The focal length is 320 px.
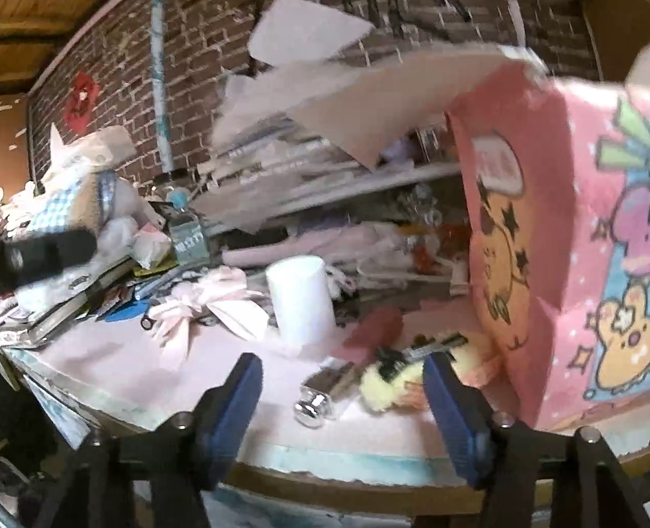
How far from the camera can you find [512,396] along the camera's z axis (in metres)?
0.122

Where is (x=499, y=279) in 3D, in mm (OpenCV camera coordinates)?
(82, 7, 132)

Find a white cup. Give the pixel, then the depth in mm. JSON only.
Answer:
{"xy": [300, 297], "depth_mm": 196}

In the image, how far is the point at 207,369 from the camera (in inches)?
7.79

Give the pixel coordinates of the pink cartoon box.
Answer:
[616,246]

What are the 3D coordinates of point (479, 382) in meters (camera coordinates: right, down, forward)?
(0.072, 0.055, 0.126)

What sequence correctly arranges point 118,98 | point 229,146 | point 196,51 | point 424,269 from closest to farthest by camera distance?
1. point 424,269
2. point 229,146
3. point 196,51
4. point 118,98

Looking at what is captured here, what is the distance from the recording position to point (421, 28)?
55.5 cm

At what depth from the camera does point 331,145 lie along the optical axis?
417 mm

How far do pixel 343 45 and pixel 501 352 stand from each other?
2.448 ft

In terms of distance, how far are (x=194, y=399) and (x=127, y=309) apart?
0.225m

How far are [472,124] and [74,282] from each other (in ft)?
1.400

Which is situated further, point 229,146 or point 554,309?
point 229,146

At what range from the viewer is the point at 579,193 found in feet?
0.201

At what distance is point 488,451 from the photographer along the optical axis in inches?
2.37

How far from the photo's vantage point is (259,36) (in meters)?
0.655

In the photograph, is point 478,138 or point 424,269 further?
point 424,269

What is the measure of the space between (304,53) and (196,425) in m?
0.802

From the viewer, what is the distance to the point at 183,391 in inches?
6.96
